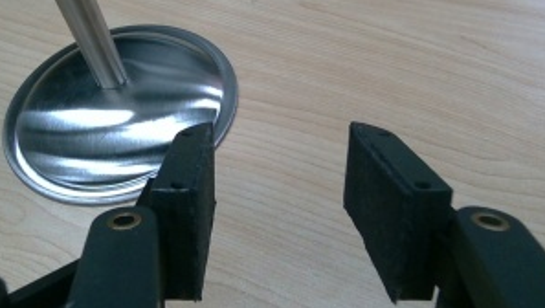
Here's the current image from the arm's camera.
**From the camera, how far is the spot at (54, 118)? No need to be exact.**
approx. 23 centimeters

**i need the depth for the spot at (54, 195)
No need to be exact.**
approx. 21 centimeters

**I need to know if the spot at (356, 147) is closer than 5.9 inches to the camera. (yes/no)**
yes

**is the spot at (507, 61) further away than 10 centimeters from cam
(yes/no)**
yes

